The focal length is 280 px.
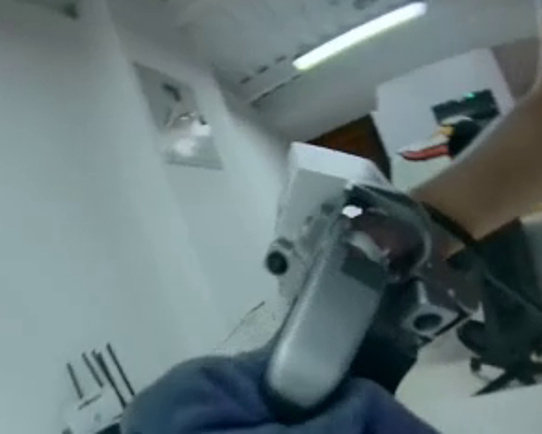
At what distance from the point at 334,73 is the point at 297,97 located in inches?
21.18

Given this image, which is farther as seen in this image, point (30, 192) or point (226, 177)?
point (226, 177)

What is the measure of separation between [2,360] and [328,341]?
0.944m

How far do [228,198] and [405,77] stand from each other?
11.494ft

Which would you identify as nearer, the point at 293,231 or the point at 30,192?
the point at 293,231

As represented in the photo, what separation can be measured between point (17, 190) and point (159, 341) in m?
0.794

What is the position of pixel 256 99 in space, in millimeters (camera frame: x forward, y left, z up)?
(3450, 160, 1417)

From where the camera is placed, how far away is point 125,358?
2.806 feet

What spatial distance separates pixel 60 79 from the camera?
3.593 ft

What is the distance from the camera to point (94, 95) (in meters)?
1.234

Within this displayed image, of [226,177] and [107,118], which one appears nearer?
[107,118]

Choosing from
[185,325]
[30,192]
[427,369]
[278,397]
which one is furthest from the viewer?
[427,369]

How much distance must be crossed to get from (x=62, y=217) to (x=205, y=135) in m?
0.920

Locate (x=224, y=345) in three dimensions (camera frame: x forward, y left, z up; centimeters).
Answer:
(103.6, 18.5, -51.3)

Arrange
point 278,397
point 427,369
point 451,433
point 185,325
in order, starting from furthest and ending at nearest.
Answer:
1. point 427,369
2. point 185,325
3. point 451,433
4. point 278,397

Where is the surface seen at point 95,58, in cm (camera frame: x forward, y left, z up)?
(124.6, 82.5, 84.3)

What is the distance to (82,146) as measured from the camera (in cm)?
109.5

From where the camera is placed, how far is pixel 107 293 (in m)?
0.923

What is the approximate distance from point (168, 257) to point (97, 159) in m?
0.544

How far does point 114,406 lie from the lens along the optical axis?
52.3 centimetres

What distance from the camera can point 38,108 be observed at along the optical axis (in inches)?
37.73

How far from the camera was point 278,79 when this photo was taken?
127.13 inches

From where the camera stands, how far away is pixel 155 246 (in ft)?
3.829
